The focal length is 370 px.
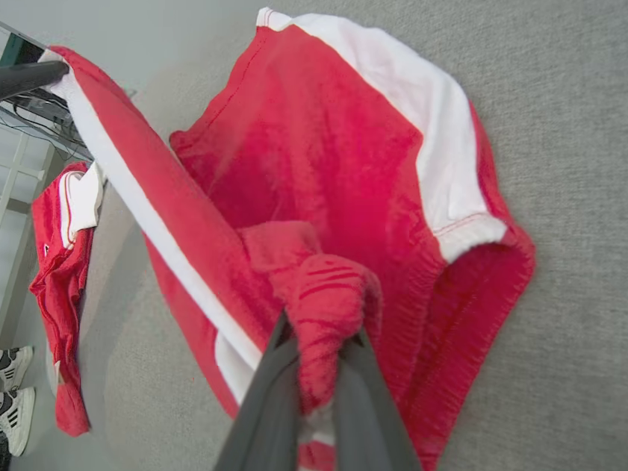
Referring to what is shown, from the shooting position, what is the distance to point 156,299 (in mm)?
311

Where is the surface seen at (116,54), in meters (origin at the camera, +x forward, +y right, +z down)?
(0.853, -0.473, -0.431)

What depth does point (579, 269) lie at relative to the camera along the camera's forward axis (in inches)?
5.10

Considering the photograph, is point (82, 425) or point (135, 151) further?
point (82, 425)

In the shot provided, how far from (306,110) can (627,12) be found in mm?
151

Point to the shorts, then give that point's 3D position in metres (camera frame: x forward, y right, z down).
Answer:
[358,184], at (0.181, 0.022, -0.025)

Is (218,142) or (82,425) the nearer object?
(218,142)

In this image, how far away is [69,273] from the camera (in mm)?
449

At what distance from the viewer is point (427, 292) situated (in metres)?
0.15

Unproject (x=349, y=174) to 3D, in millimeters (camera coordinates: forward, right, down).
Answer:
(186, 18, -31)

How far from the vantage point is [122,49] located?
0.83 metres

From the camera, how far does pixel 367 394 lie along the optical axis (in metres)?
0.07

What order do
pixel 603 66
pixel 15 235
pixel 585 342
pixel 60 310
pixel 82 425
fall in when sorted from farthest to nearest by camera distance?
pixel 15 235 > pixel 60 310 > pixel 82 425 > pixel 603 66 > pixel 585 342

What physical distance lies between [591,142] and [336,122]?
11.5 cm

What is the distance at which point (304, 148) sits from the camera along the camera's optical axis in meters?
0.20

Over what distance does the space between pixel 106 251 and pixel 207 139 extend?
23.6 centimetres

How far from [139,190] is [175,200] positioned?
17 millimetres

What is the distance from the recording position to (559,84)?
15.3 centimetres
